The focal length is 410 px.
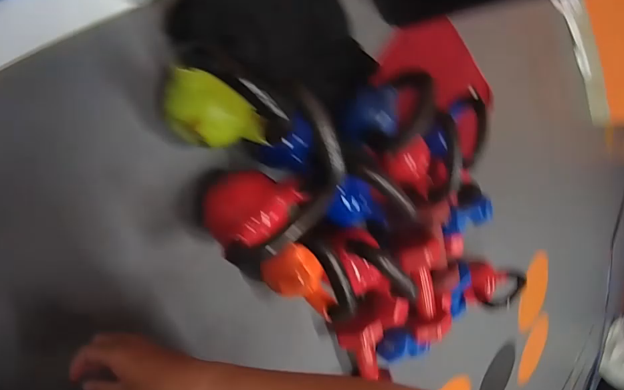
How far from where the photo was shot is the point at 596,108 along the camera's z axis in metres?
1.966

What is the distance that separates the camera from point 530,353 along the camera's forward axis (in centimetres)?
157.8

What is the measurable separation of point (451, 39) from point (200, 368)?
3.143ft

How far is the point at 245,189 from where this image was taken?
54.1 cm

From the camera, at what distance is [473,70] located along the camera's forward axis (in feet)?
3.378

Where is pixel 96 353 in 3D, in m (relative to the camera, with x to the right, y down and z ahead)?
(-0.207, 0.159, 0.345)

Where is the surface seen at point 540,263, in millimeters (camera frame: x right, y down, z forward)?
(939, 261, 1461)

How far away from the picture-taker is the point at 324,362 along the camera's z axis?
75.3cm

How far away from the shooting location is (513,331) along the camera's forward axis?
4.464ft

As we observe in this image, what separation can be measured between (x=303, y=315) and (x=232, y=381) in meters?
0.388

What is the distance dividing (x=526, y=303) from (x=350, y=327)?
1.016 meters

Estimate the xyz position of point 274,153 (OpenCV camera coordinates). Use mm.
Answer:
(-54, -60, 591)

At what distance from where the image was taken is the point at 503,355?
4.359ft

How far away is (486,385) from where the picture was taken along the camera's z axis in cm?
127.0

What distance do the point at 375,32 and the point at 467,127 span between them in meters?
0.262

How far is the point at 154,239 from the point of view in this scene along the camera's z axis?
53.8 cm
